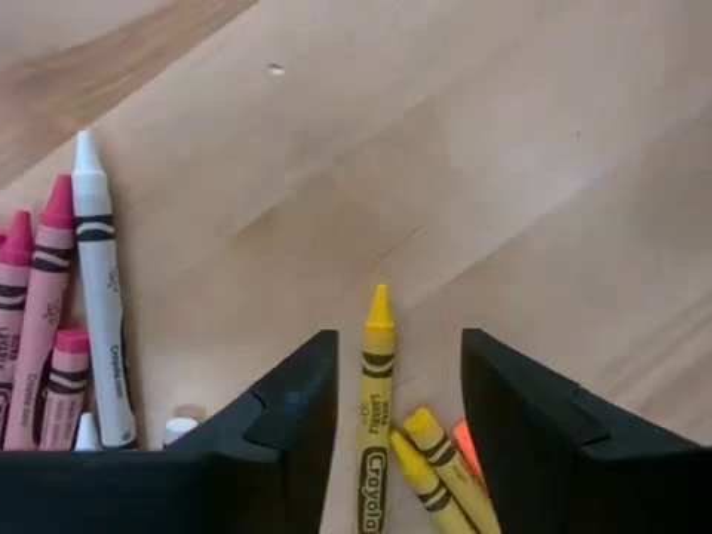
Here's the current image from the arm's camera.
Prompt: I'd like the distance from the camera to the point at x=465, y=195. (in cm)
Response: About 13 centimetres.

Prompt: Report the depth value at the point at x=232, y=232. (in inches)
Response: About 5 inches.

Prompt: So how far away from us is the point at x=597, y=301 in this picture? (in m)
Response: About 0.13 metres.

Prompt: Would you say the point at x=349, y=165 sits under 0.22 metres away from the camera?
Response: Yes.

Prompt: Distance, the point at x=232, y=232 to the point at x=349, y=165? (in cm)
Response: About 4 centimetres.

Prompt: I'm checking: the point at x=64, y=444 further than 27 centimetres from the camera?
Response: No.

